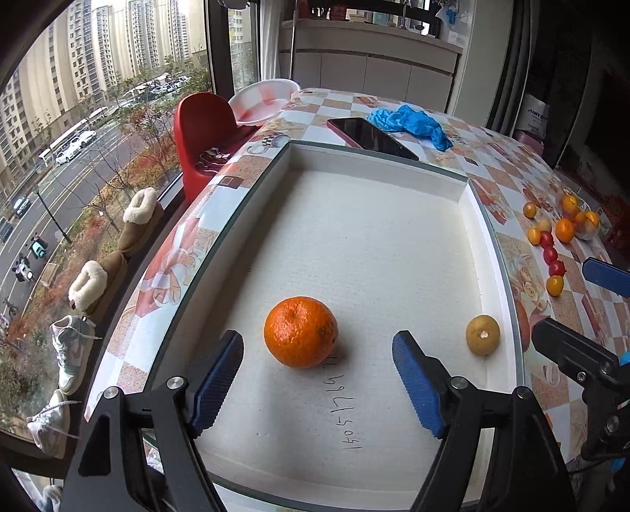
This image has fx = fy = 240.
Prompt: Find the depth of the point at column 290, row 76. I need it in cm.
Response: About 116.1 centimetres

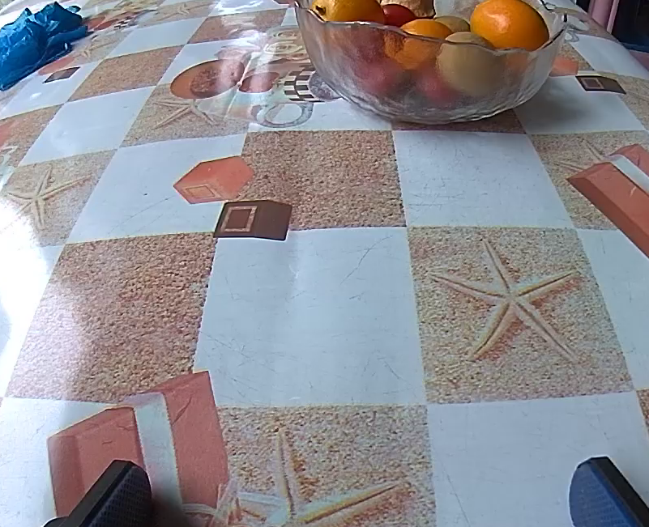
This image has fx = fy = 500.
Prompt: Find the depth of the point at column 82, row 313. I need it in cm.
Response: About 15.1 centimetres

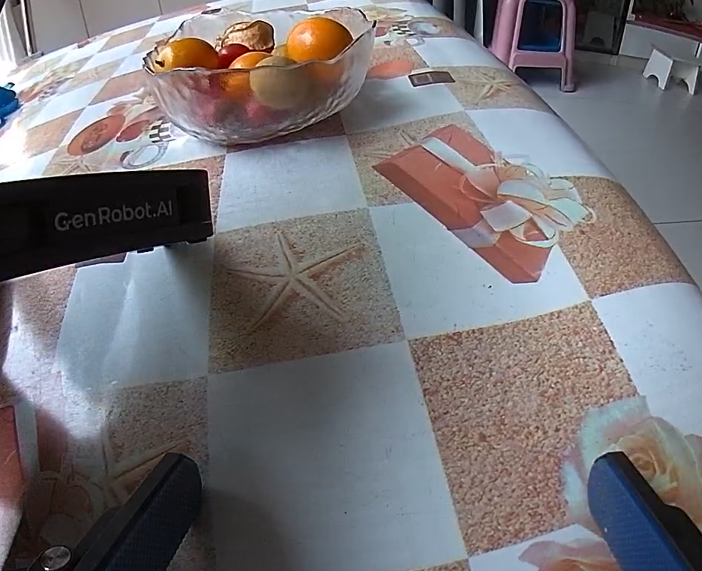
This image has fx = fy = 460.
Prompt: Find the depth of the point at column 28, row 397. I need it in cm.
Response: About 13.2 centimetres

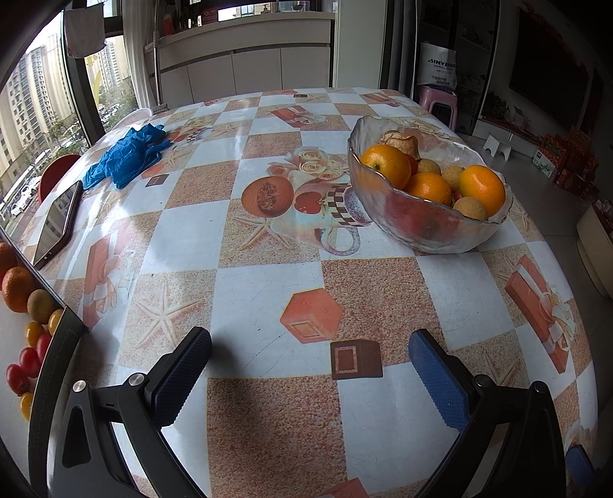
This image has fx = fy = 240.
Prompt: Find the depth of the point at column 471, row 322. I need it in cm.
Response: About 11.6 centimetres

